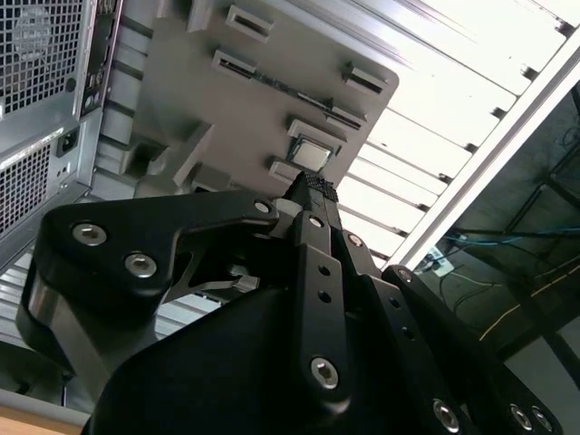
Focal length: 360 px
Work out how much farther the spot at (501,241) lies from the camera than the spot at (386,208) does. Roughly is fine.
=> 85 cm.
How far is the spot at (172,362) from me, looking through this camera? Roughly is fine.
=> 6 cm.
Taking depth into account, what's the distance between the spot at (501,241) and the spot at (507,31)? Roughly is fine.
=> 113 cm.
Next, the distance between the spot at (172,362) and the spot at (198,26). Roughly is fine.
=> 29 cm.
